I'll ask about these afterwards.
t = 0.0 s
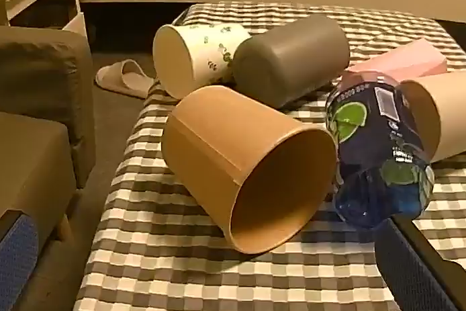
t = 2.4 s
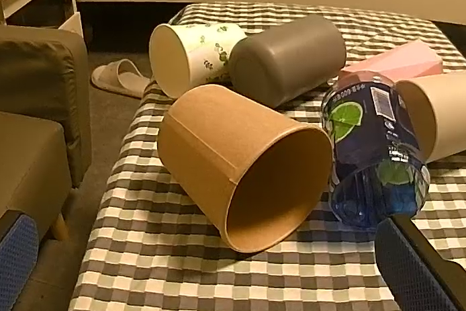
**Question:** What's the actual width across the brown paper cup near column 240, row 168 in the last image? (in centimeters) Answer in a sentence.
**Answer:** In reality, the brown paper cup near column 240, row 168 in the last image is 7.4cm wide.

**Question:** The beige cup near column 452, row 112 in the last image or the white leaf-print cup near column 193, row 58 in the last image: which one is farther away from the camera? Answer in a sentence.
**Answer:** Between the beige cup near column 452, row 112 in the last image and the white leaf-print cup near column 193, row 58 in the last image, the one lying at greater depth is the white leaf-print cup.

